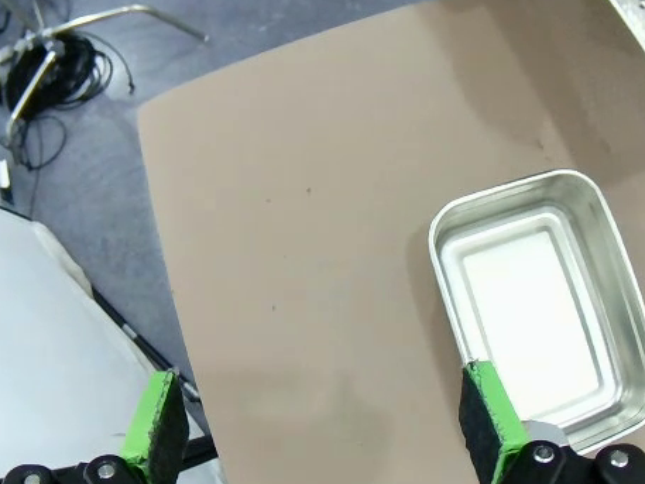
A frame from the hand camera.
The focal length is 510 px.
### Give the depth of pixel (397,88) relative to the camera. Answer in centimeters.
The z-distance from the camera to pixel (397,88) is 42.8 centimeters.

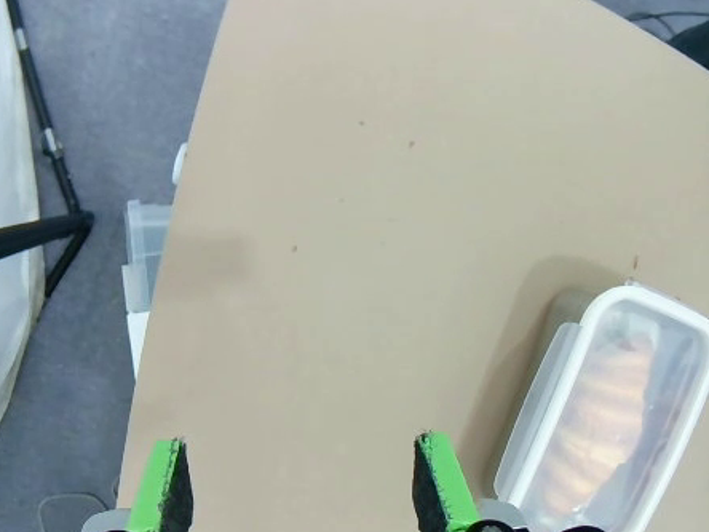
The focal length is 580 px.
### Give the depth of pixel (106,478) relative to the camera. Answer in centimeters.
The z-distance from the camera to pixel (106,478) is 135.4 centimeters.

